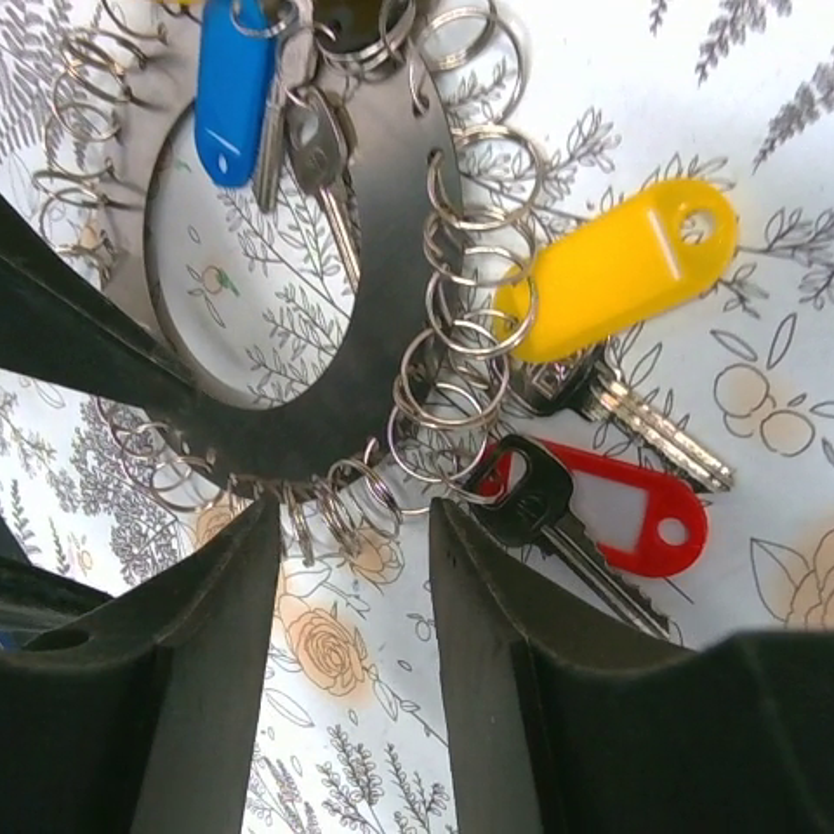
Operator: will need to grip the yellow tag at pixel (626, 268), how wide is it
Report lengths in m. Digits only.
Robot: 0.021
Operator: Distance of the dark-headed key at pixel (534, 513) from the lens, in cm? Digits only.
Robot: 14.8
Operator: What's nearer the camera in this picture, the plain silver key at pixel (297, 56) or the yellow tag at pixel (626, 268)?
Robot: yellow tag
